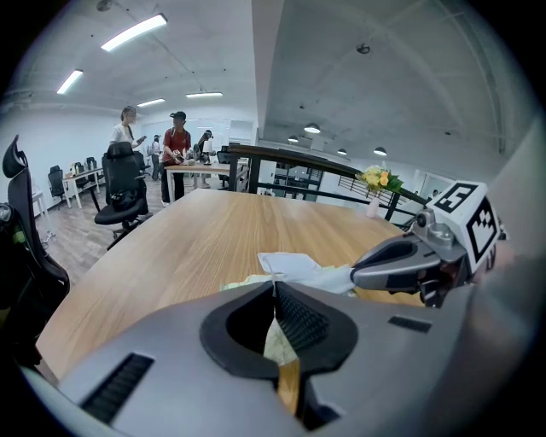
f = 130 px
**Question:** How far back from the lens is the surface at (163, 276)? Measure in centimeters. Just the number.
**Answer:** 17.5

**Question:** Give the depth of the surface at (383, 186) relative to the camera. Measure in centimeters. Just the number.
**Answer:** 55.6

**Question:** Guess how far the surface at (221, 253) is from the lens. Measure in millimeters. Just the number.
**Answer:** 259

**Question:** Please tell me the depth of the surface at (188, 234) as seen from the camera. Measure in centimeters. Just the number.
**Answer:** 29.4

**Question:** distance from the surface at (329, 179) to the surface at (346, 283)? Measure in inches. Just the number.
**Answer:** 298.6

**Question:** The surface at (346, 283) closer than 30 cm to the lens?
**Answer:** Yes

